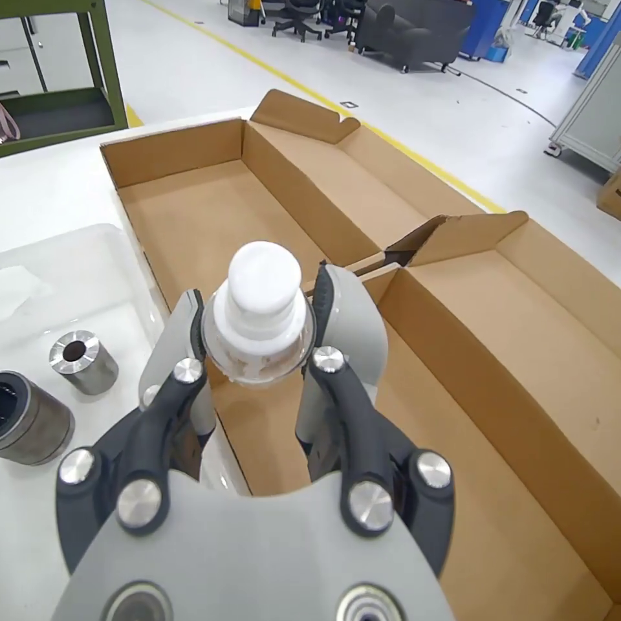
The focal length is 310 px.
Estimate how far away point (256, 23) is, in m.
3.360
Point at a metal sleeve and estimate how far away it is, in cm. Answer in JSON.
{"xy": [15, 418], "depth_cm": 19.0}
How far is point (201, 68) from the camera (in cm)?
237.4
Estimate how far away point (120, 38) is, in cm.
271.2
